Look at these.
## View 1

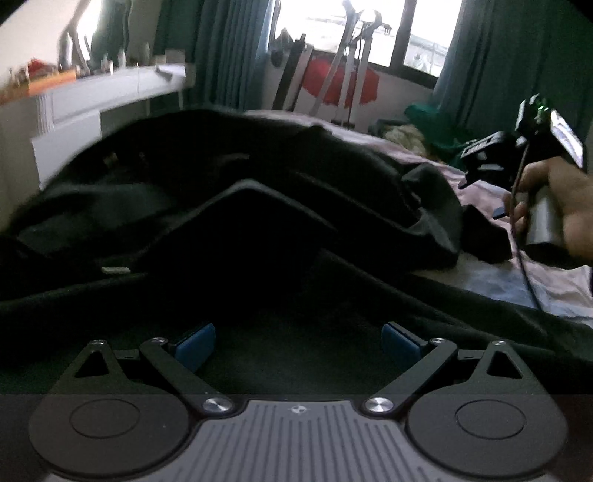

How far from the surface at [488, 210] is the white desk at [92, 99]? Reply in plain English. My estimate is 53.7 inches.
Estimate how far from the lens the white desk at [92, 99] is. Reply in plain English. The white desk at [92, 99] sits about 28.7 inches away.
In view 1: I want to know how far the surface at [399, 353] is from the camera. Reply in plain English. Close to 4.6 inches.
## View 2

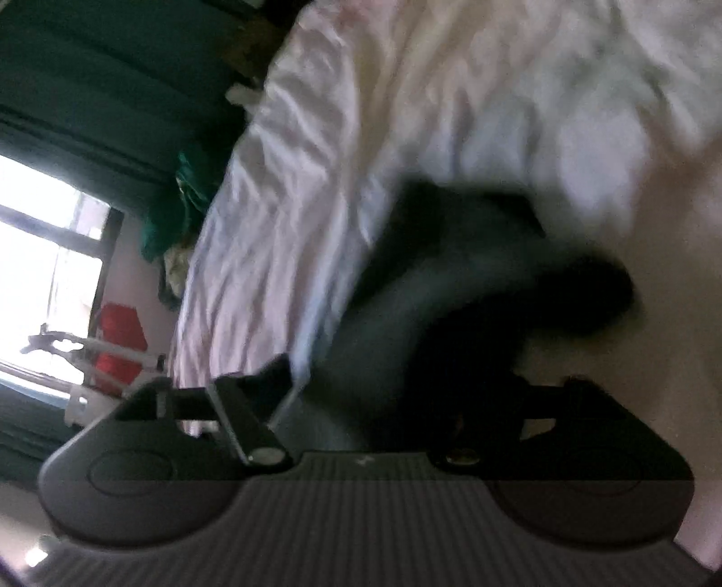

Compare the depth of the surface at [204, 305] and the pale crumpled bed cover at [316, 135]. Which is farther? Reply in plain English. The surface at [204, 305] is deeper.
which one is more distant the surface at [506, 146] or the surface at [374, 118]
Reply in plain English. The surface at [374, 118] is the more distant one.
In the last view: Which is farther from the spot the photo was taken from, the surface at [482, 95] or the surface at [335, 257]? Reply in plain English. The surface at [335, 257], by depth.
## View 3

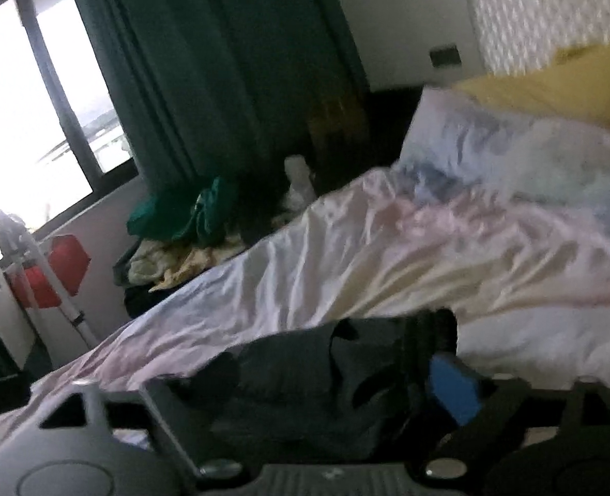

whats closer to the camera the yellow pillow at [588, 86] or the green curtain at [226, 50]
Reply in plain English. The closer one is the yellow pillow.
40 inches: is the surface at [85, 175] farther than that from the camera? Yes.
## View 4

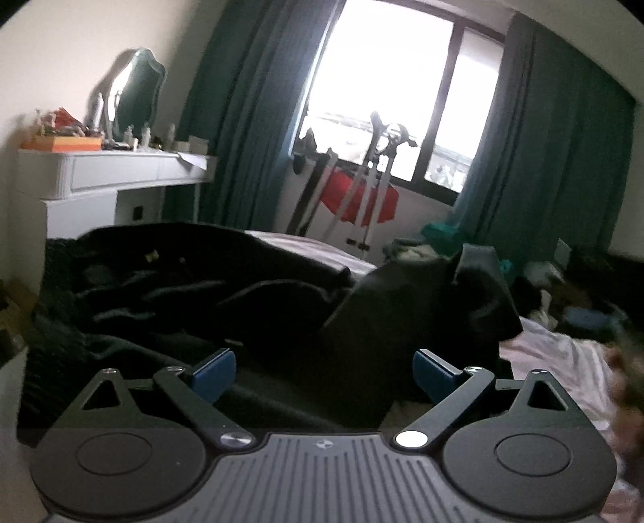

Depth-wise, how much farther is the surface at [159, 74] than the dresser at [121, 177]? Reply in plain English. My estimate is 9.0 inches.
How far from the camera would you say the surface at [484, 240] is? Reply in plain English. About 64.9 inches.
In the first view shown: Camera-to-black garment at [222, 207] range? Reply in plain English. It's roughly 7.6 inches from the lens.
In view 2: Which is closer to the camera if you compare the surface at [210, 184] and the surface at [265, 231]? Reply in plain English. The surface at [265, 231] is nearer.
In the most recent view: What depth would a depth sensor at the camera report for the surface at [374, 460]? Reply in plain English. The depth is 2.1 inches.
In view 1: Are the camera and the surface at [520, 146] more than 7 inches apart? Yes.
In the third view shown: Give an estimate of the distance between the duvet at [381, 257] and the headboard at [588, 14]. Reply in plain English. About 33.3 inches apart.
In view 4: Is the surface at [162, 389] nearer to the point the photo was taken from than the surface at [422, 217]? Yes.
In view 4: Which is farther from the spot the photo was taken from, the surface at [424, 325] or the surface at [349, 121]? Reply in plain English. That would be the surface at [349, 121].
